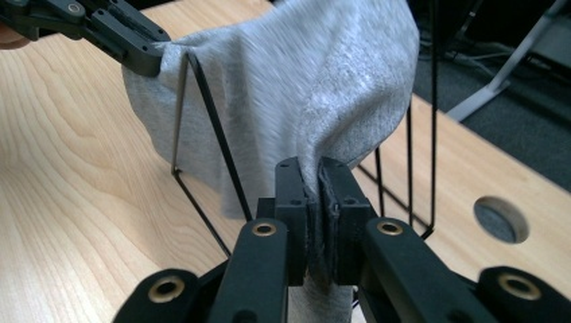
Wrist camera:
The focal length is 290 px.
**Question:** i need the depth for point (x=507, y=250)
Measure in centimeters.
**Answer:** 25.9 cm.

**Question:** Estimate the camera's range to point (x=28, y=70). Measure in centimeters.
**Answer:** 36.1 cm.

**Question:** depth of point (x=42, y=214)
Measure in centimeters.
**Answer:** 25.2 cm.

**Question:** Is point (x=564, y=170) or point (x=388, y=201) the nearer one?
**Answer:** Point (x=388, y=201).

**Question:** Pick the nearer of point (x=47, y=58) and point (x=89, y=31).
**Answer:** Point (x=89, y=31).

